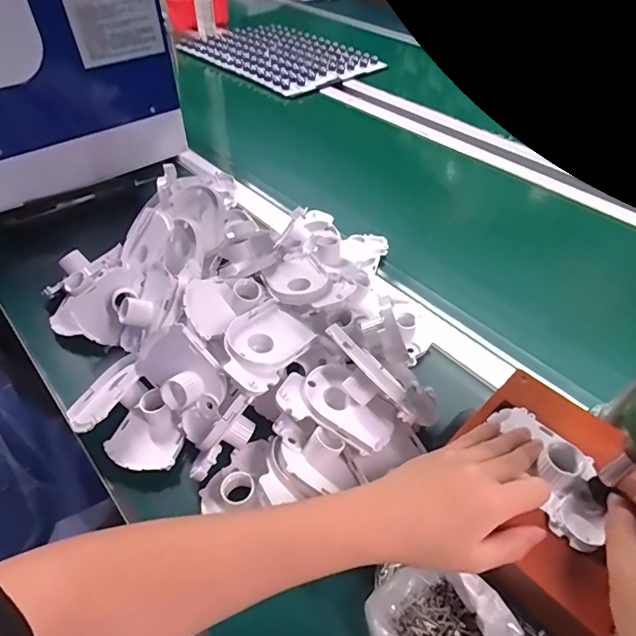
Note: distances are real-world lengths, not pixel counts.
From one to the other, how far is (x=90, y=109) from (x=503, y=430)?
0.715m

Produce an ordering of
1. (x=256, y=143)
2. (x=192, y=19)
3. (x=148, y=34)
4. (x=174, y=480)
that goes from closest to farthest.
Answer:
(x=174, y=480), (x=148, y=34), (x=192, y=19), (x=256, y=143)

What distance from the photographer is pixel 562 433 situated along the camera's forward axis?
35.5 cm

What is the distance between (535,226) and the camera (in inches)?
65.43

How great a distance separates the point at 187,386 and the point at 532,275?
1704mm

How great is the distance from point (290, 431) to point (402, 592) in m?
0.143

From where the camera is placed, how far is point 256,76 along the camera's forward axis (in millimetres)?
1010

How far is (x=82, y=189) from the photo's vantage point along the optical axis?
0.642 meters

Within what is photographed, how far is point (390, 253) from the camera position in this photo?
1.732 metres

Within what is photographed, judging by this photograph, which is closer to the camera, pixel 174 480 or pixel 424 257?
pixel 174 480

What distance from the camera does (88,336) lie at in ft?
1.584

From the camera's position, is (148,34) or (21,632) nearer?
(21,632)

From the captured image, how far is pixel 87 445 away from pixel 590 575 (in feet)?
1.331

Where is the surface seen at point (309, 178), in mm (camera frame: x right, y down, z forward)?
(-29, -453, 1427)

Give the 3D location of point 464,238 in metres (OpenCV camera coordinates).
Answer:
(0.583, -0.319, 1.748)

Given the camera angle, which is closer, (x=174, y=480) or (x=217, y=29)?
(x=174, y=480)

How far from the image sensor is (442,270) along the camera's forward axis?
1.790m

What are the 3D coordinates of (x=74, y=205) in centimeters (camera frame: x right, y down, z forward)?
(-35.5, -16.4, 63.9)

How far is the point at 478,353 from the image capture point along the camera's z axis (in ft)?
1.720

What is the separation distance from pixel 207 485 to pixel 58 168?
1.617ft

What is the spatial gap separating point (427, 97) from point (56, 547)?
1.438 metres

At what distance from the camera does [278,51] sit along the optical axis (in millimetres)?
1097

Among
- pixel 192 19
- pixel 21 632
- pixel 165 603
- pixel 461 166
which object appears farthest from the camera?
pixel 461 166
